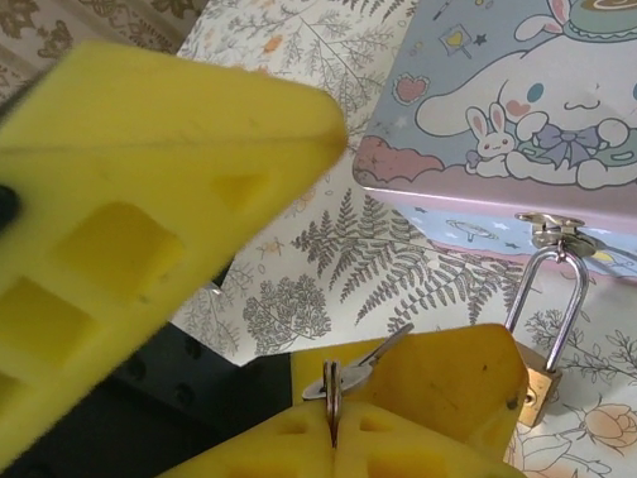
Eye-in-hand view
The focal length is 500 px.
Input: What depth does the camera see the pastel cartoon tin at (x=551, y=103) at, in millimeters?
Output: 172 mm
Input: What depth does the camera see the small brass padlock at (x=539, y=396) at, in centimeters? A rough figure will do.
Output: 19 cm
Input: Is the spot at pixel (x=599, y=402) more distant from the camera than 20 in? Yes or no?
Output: No
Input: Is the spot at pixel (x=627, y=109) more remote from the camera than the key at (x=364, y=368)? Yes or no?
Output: Yes
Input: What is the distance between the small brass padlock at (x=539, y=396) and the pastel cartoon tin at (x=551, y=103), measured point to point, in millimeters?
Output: 111 mm
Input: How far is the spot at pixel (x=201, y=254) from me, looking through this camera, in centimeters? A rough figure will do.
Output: 5 cm
